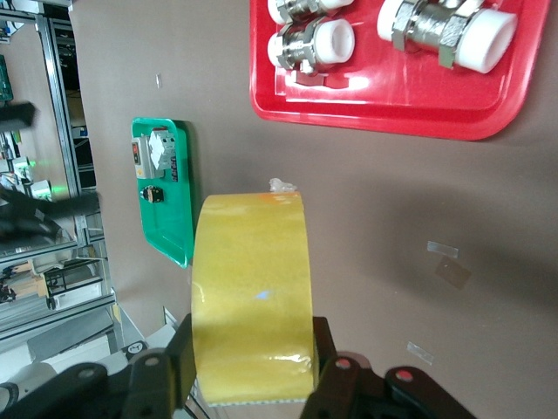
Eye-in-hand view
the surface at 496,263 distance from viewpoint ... 30.6 cm
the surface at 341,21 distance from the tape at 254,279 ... 31.1 cm
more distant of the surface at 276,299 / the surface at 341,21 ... The surface at 341,21
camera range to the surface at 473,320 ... 33.2 cm
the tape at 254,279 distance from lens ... 13.0 cm
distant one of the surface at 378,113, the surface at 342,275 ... The surface at 342,275
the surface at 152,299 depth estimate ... 110.3 cm
